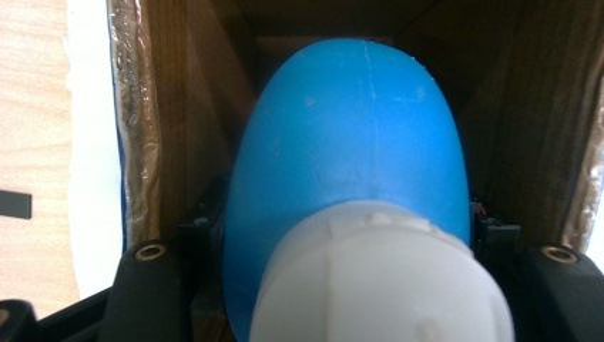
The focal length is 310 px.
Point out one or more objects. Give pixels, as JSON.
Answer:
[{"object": "white cap", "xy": [381, 278]}]

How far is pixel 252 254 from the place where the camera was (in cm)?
7.4

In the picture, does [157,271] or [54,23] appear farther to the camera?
[54,23]

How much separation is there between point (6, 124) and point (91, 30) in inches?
4.19

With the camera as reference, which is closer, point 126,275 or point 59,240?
point 126,275

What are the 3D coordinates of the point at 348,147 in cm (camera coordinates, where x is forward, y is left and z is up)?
(7.1, -1.0, 0.6)

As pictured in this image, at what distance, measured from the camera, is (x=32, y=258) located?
25.9cm

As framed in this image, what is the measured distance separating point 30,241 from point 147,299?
28.3 centimetres

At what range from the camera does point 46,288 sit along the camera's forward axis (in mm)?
263

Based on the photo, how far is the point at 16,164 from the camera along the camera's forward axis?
246 millimetres

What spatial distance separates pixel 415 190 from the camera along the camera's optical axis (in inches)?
2.87

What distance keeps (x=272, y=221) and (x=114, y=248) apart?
23.1 centimetres

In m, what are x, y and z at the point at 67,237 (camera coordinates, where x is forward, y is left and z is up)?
(0.255, 0.195, -0.055)

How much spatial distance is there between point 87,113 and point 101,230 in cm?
9.1

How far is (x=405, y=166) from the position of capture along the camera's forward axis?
0.073m

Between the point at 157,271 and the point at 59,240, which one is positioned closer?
the point at 157,271

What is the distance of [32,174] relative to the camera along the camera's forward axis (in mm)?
247

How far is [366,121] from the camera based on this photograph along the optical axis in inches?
2.84
